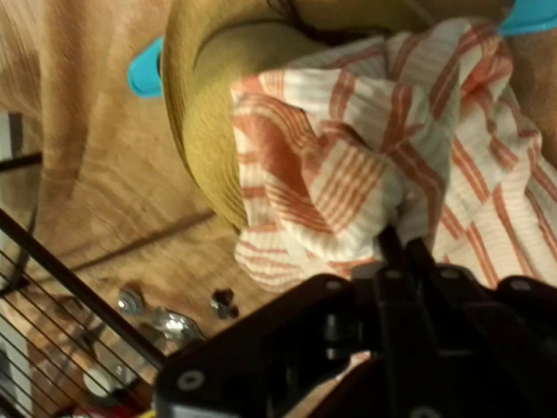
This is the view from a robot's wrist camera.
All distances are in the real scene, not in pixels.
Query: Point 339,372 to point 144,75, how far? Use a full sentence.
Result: The segment joining point 339,372 and point 144,75 has a length of 16.4 in.
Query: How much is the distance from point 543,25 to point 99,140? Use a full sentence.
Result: Between point 543,25 and point 99,140, the distance is 18.4 in.
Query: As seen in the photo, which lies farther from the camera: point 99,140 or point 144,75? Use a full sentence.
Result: In this photo, of point 99,140 and point 144,75, the more distant one is point 99,140.
